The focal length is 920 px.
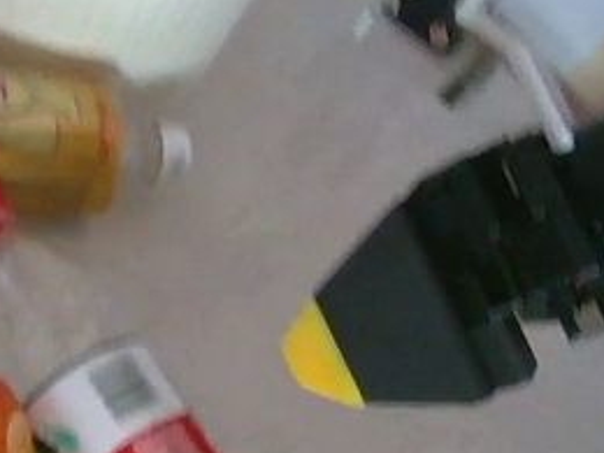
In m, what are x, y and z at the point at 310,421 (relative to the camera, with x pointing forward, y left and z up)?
(0.453, -0.004, -0.098)

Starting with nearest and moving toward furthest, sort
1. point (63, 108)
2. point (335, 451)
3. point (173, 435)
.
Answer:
point (173, 435) < point (63, 108) < point (335, 451)

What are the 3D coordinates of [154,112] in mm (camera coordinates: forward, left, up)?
(517, 83, 63)

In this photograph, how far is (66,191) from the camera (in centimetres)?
42.0

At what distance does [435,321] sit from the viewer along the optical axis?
0.827ft

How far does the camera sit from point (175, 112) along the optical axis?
54.5cm

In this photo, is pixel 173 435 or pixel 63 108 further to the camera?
pixel 63 108

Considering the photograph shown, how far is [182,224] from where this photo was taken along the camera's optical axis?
0.49 meters

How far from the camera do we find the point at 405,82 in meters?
0.68

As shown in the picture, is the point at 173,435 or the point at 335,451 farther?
the point at 335,451

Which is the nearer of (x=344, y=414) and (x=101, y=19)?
(x=101, y=19)

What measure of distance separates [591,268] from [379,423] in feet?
0.79

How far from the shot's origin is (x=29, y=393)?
1.227 feet

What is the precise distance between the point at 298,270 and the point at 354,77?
193 millimetres

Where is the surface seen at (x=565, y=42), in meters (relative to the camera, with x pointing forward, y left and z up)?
(0.810, -0.217, 0.149)

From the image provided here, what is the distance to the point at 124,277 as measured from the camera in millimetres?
453

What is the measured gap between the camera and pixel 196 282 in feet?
1.55

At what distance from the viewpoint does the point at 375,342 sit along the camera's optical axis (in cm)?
26.0

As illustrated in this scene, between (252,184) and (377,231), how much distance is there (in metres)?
0.29

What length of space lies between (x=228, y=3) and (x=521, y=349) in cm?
28.4

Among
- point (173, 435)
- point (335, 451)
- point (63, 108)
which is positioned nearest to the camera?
point (173, 435)

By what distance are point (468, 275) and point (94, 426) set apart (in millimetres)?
156

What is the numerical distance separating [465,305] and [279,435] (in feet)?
0.69
